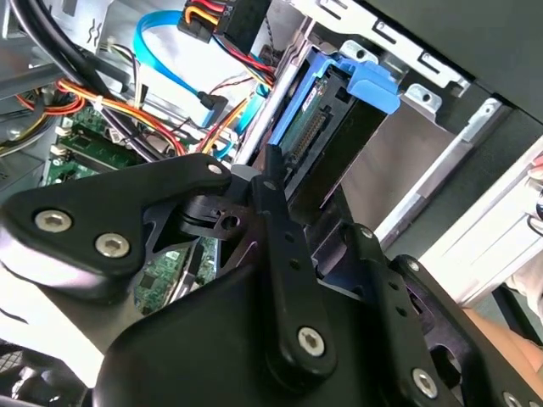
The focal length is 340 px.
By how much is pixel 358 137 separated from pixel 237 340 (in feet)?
0.29

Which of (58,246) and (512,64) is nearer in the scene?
(58,246)

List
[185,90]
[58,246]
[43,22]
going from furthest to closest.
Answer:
[43,22]
[185,90]
[58,246]

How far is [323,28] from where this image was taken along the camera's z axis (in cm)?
14.2

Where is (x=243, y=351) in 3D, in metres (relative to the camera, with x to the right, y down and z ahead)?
(-0.005, 0.029, 0.065)

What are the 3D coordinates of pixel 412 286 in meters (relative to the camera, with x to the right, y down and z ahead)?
(0.047, 0.028, 0.112)

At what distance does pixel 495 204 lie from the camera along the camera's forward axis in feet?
1.17

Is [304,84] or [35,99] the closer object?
[304,84]

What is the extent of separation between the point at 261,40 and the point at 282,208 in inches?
8.14

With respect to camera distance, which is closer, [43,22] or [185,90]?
[185,90]

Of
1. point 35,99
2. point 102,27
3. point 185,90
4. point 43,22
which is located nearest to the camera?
point 185,90

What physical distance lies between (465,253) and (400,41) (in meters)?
0.34

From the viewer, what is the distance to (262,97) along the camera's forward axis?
21.8 cm

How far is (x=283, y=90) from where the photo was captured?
0.16 metres

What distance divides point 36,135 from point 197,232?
0.905 feet

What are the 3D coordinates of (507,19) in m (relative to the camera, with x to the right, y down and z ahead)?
(0.085, -0.065, 0.119)

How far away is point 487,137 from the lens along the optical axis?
14.1 centimetres

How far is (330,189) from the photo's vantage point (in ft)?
0.45

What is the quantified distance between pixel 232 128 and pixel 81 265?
0.19m

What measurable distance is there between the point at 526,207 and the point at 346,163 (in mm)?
323

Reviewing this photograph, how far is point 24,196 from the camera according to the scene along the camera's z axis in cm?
6.9

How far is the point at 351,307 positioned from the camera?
0.09 meters

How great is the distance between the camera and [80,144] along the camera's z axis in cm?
28.8
